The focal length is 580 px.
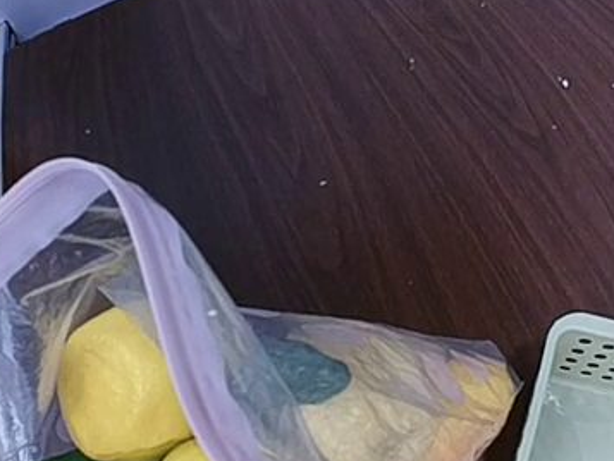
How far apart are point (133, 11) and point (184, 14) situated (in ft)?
0.240

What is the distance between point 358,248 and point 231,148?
0.148 m

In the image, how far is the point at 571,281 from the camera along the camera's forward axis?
38.9 centimetres

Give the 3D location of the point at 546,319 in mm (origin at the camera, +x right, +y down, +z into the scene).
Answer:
(165, 62, 379)

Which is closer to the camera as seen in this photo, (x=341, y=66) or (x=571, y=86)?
(x=571, y=86)

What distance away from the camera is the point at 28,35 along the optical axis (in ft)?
2.287

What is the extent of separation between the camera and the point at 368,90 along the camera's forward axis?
504mm

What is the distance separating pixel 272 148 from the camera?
488 mm

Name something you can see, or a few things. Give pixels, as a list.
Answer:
- pink zipper (98, 172)

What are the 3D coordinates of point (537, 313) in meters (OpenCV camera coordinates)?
(0.160, 0.059, 0.382)

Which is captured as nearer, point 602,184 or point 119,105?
point 602,184

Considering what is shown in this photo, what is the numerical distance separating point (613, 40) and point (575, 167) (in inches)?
6.68

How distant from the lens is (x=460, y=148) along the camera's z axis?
459 millimetres

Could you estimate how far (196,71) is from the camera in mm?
551

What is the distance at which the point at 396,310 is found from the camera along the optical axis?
402 millimetres

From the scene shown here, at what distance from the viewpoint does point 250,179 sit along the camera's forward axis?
1.561ft

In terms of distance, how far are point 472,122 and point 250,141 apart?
7.43 inches

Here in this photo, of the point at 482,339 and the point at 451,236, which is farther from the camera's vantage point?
the point at 451,236
